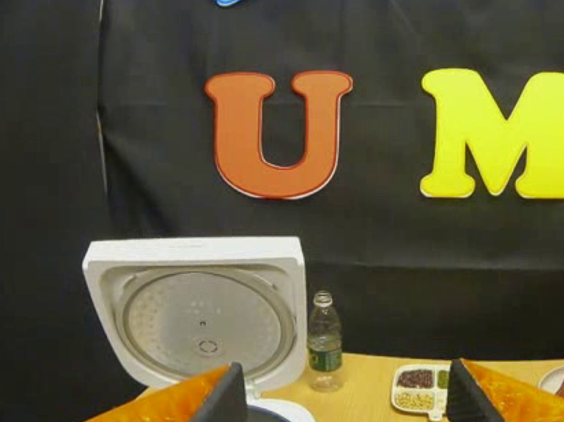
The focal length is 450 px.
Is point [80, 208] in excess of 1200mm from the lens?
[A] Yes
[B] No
B
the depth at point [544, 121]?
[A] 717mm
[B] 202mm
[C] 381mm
A
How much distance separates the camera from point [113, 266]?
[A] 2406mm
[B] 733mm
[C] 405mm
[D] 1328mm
C
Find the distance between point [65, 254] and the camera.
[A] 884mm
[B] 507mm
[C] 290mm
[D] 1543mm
A
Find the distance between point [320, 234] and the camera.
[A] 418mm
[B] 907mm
B
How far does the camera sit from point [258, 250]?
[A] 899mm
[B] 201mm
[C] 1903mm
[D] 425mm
D
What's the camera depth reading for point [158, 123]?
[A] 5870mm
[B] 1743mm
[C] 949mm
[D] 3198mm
C
